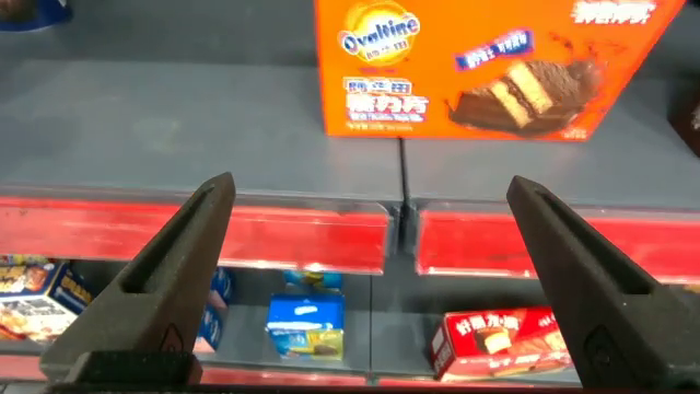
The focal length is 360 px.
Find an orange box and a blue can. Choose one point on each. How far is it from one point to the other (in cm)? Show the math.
Orange box: pixel (457, 69), depth: about 22.1 cm
Blue can: pixel (39, 18), depth: about 34.8 cm
Offset across the image: about 38.1 cm
Depth offset = 34.8 - 22.1 = 12.7 cm
Total distance = sqrt(offset across the image^2 + depth offset^2) = sqrt(38.1^2 + 12.7^2) = 40.2 cm
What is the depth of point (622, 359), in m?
0.072
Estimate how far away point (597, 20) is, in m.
0.193
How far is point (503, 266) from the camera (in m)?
0.238
